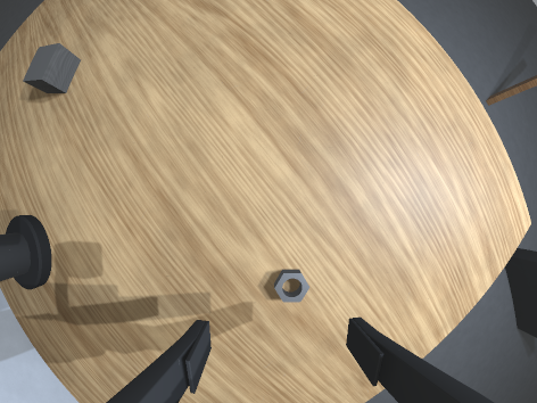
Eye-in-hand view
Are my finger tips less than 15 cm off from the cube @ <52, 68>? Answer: No.
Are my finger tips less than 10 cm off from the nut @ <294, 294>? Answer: Yes.
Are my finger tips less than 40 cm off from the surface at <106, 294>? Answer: Yes.
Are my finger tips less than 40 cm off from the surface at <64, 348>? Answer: Yes.
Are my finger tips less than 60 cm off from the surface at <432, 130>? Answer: Yes.
